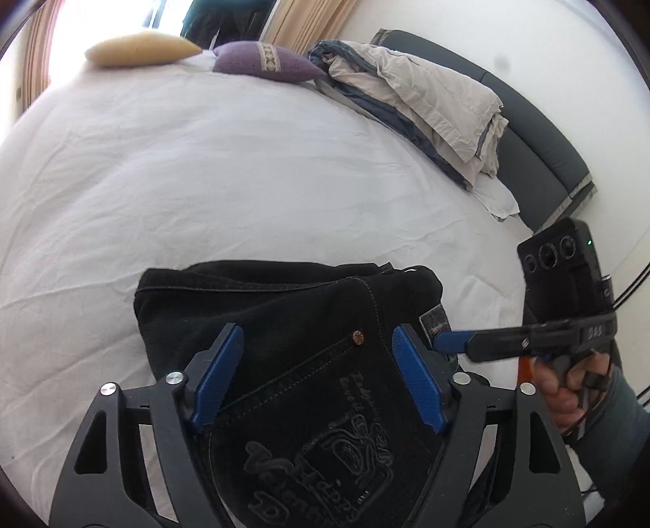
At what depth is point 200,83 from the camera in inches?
19.87

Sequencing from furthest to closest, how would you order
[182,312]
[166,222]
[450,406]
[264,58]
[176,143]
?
[264,58]
[176,143]
[166,222]
[182,312]
[450,406]

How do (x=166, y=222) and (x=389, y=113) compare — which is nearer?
(x=166, y=222)

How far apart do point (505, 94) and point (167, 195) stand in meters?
2.03

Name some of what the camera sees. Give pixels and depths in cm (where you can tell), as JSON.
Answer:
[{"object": "white bed sheet", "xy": [203, 171], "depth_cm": 28.8}, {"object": "dark headboard", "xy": [540, 163]}, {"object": "yellow cushion", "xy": [142, 49]}, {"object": "pants", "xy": [284, 325], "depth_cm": 17.1}, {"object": "folded beige duvet", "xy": [427, 102], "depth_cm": 74.8}, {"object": "purple cushion", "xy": [264, 61], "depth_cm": 68.5}]

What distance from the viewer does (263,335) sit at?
16.1cm

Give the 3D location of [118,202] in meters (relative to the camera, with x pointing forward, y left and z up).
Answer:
(0.202, 0.217, 0.065)

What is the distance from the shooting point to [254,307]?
0.17 metres

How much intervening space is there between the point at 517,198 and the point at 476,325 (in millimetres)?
1491

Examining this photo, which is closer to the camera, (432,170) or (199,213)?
(199,213)

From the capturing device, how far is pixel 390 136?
83.7 cm

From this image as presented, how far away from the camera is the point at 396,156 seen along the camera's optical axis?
0.68 metres

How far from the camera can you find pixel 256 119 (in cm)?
45.5

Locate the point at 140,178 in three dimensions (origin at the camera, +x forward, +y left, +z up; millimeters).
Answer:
(235, 215, 102)

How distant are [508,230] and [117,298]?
49.89 inches

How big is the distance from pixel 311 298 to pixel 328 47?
116.4cm

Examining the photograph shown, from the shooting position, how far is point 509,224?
1013 millimetres

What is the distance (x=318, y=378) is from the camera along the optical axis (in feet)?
0.54
